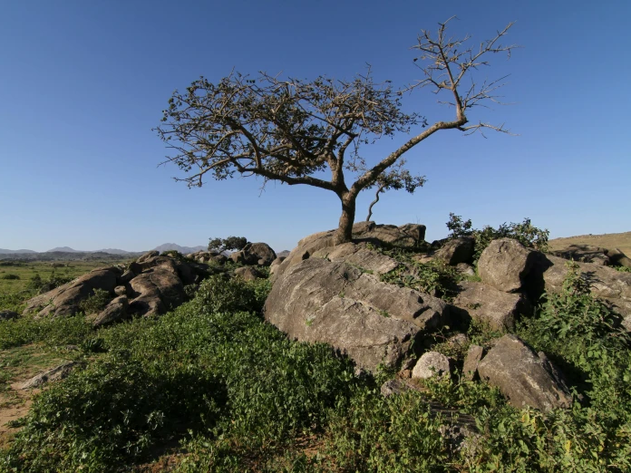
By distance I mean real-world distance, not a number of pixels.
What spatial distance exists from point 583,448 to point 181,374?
7224 millimetres

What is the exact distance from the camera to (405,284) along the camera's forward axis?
11402mm

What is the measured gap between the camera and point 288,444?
6.29 meters

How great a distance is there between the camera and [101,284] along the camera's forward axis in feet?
65.0

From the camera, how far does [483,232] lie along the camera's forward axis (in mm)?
15721

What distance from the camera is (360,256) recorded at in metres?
13.7

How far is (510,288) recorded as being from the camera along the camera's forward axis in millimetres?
10790

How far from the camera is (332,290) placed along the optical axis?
11.5m

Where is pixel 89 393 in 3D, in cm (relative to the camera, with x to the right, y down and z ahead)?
(-407, 283, 652)

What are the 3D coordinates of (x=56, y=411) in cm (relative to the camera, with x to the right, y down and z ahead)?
(-446, 302, 622)

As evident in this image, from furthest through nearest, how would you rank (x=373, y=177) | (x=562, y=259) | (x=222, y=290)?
(x=373, y=177) > (x=222, y=290) > (x=562, y=259)

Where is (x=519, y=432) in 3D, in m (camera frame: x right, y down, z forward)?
(2.88, 2.79, 5.40)

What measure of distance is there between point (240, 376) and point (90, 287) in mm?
15540

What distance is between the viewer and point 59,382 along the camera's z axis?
8.36m

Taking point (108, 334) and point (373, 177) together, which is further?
point (373, 177)

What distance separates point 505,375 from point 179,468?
6.09 meters

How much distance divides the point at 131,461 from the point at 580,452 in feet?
21.5

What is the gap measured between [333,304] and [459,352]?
11.7 ft

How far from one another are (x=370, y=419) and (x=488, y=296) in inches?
241

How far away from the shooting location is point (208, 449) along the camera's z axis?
19.1 feet

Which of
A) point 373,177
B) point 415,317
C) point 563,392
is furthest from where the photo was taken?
point 373,177

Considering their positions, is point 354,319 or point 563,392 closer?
point 563,392

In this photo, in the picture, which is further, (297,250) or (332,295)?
(297,250)
